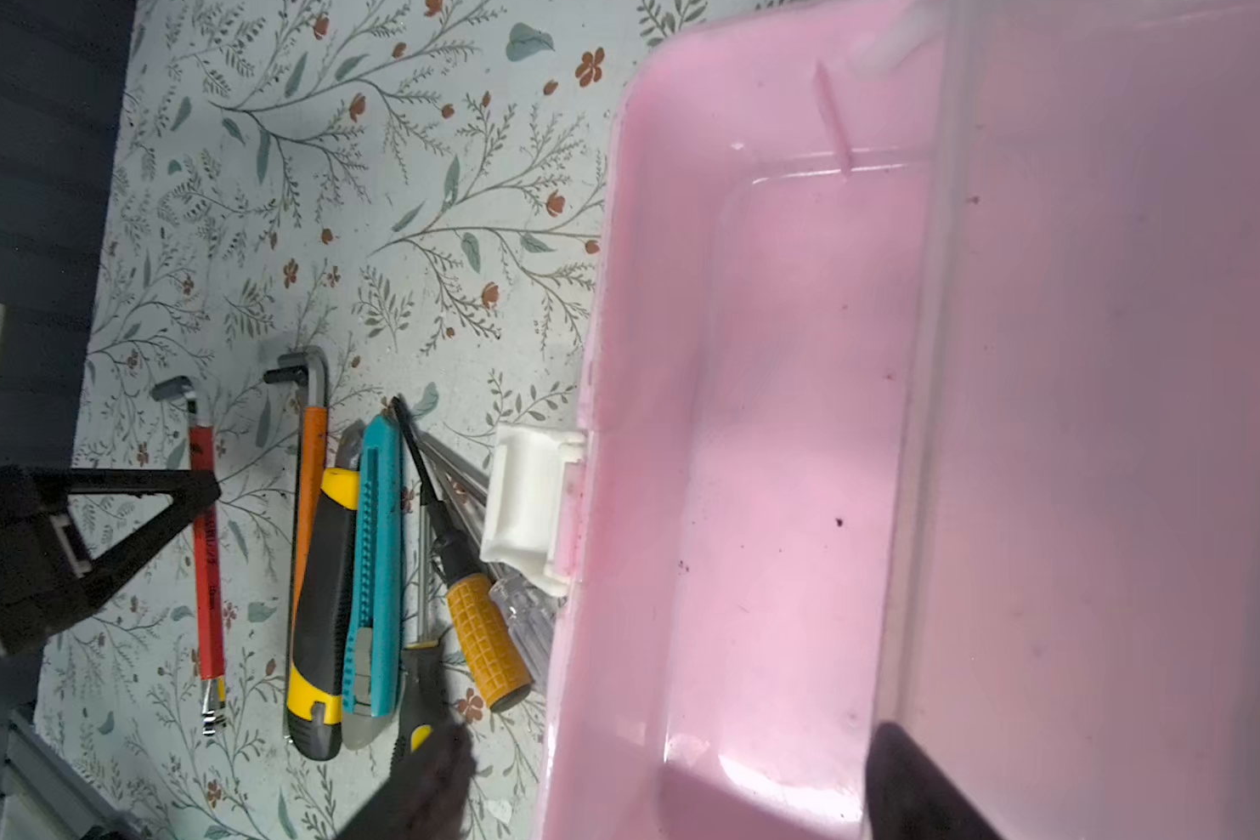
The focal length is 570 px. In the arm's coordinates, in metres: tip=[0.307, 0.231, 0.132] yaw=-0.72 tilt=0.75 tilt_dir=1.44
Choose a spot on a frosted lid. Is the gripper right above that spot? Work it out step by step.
Frosted lid: at (1206, 376)
Going straight down, the gripper lands at: (818, 629)
Offset right in the picture ≈ 0.108 m
Offset up in the picture ≈ 0.072 m
Picture right, in the arm's axes = (cos(yaw), sin(yaw)) = (cos(-0.72), sin(-0.72)) = (0.752, -0.659)
Picture up, in the arm's axes = (-sin(yaw), cos(yaw)) = (0.659, 0.752)
Move = offset right × picture right + offset up × picture up = 0.108 × (0.752, -0.659) + 0.072 × (0.659, 0.752) = (0.129, -0.017) m
Target = tip + move = (0.307, 0.231) + (0.129, -0.017) = (0.436, 0.214) m
Distance to move = √(0.129² + (-0.017)²) = 0.130 m
Lined up (within 0.02 m)? 0.130 ≥ 0.02, so no
